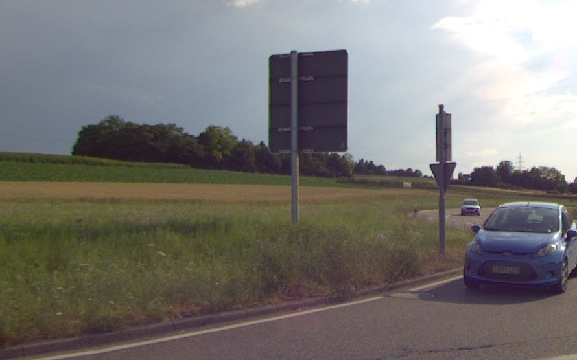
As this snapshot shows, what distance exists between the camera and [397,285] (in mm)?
10422

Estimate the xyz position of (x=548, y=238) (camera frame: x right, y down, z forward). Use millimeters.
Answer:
(4296, 938, 10013)

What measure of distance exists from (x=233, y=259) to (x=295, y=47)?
24.1 ft

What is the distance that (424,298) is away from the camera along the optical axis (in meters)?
8.74

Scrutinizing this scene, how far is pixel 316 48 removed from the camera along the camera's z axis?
660 inches

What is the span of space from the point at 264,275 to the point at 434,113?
7502 mm

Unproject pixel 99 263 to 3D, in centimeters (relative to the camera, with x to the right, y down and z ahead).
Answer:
(-249, 110, 940)

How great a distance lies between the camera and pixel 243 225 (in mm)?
14102

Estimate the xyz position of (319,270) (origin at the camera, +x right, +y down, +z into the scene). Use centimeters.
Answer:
(50, 136, 1002)

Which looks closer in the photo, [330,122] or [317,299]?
[317,299]

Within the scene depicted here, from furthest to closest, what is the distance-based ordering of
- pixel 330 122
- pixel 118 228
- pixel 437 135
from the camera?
1. pixel 330 122
2. pixel 437 135
3. pixel 118 228

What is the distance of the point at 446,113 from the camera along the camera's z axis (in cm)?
1497

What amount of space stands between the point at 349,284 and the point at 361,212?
10.7 m

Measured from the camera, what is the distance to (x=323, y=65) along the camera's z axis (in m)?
16.7

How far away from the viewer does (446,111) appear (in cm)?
1495

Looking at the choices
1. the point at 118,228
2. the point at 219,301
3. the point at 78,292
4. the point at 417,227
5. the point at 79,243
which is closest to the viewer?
the point at 78,292

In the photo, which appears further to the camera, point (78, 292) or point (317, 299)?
point (317, 299)

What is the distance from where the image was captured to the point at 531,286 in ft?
32.3

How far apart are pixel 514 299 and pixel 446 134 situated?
6808 millimetres

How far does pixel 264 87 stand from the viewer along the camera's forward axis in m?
17.3

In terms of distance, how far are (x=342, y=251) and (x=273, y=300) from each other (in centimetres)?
243

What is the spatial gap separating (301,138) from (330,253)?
6538 mm

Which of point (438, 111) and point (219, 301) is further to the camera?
point (438, 111)
